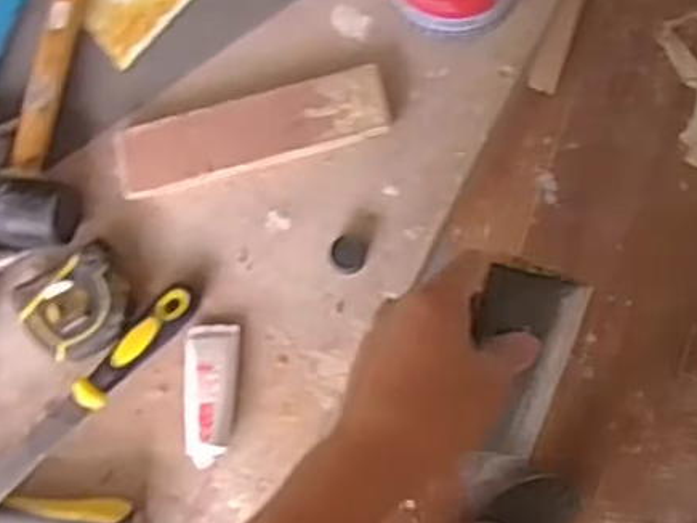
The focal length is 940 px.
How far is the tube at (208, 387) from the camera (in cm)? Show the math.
Edge pixels: (214, 322), (206, 468)
Physical size ~ 10.2 cm
Size in the image = sqrt((214 - 206)**2 + (468 - 322)**2) = 146 px
Distance = focal length * physical size / size in the image = 940 * 10.2 / 146 = 65.7 cm
